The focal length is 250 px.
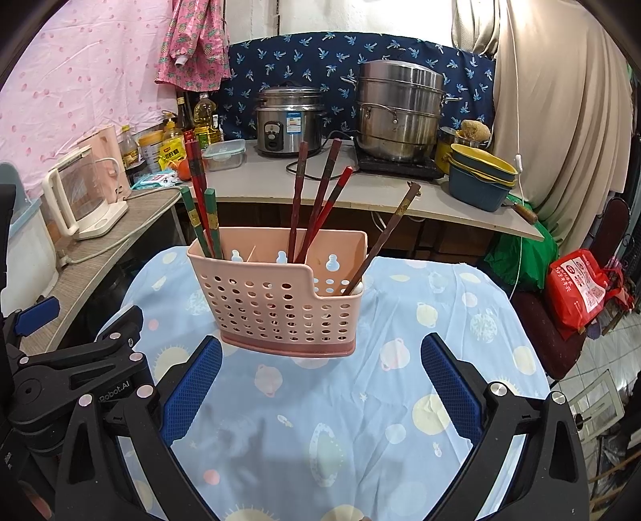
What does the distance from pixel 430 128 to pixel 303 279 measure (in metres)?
0.683

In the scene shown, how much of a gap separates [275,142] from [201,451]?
2.774 ft

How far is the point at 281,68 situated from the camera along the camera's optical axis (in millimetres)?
789

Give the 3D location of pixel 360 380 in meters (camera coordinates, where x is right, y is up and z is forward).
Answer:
(0.046, -0.134, 0.277)

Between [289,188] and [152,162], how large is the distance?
1.833ft

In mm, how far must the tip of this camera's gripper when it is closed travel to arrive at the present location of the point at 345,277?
172

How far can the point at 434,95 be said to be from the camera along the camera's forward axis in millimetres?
534

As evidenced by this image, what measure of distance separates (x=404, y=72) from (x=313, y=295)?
654 millimetres

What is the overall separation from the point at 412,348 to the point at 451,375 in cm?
24.8

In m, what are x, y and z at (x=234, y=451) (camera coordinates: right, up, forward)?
(-0.096, -0.199, 0.205)

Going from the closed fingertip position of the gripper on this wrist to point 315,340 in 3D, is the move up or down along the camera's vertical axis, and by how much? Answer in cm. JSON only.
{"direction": "down", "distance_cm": 4.8}

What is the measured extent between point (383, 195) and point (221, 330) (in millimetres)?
496

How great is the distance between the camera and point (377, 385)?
10.63 inches

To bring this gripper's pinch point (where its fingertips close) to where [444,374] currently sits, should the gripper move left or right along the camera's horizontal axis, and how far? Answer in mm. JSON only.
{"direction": "right", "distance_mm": 46}

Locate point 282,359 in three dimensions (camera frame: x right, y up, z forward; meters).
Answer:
(-0.051, -0.114, 0.299)

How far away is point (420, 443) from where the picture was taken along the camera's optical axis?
210 mm

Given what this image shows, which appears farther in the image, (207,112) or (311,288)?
(207,112)

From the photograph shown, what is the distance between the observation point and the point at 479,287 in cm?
37.3

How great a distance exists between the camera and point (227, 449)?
0.674 feet

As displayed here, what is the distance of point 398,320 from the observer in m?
0.336

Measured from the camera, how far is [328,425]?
0.235 metres

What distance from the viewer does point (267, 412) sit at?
0.245m

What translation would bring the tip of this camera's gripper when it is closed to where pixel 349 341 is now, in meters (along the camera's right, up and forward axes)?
(0.033, -0.051, 0.166)

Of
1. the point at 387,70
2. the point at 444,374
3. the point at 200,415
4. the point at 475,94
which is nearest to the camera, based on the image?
the point at 444,374

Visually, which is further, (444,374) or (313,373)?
(313,373)

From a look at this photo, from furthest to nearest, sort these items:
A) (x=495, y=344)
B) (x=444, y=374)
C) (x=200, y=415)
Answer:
(x=495, y=344) → (x=200, y=415) → (x=444, y=374)

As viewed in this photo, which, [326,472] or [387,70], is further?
[387,70]
